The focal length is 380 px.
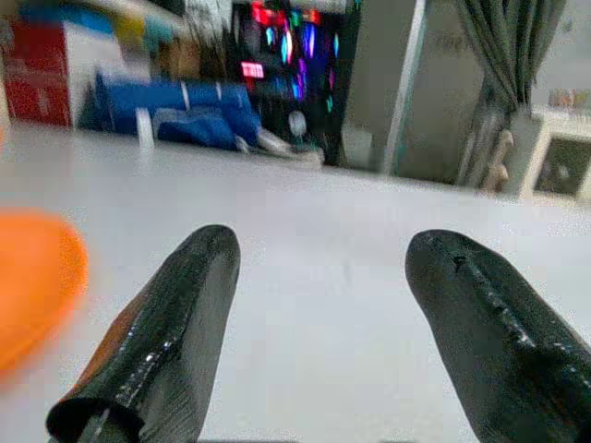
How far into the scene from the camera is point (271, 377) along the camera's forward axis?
183 mm

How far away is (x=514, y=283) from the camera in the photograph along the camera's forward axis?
0.069 metres

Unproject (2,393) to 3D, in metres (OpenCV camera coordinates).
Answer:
(-0.119, 0.071, 0.151)

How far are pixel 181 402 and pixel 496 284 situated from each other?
0.060 metres

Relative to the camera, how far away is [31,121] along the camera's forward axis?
32.09 inches

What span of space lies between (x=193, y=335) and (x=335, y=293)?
209mm

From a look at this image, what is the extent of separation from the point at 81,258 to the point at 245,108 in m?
0.627

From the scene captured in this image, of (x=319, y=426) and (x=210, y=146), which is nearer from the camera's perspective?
(x=319, y=426)

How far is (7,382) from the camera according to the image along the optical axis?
156 millimetres

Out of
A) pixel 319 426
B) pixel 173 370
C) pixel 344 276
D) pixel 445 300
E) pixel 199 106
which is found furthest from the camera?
pixel 199 106

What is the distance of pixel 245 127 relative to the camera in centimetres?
81.0

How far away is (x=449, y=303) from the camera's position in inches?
3.17

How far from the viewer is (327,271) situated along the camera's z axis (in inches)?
11.68

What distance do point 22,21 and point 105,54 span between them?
0.518 ft

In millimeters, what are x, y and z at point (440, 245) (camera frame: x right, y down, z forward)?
(34, 7, 87)

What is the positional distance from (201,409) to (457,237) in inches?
2.63

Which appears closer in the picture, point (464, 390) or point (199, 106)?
point (464, 390)

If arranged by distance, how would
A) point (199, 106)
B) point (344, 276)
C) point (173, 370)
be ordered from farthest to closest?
point (199, 106)
point (344, 276)
point (173, 370)

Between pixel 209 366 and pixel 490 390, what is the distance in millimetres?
53

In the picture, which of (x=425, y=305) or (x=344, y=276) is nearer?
(x=425, y=305)

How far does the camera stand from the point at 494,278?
71mm

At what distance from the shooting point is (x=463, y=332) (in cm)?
7.4

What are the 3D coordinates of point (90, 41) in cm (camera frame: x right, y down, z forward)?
(-45.7, -39.3, 82.7)
